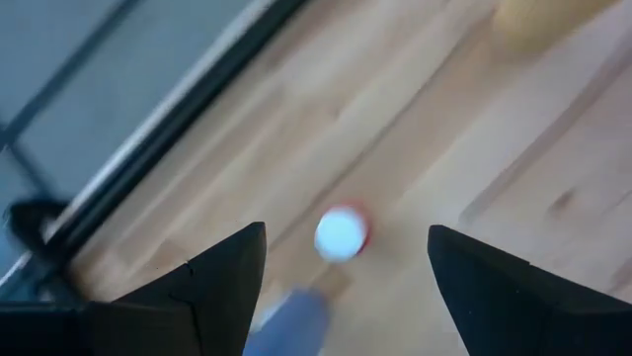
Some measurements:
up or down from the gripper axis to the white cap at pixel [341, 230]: Down.
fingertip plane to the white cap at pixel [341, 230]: 6.3 cm.
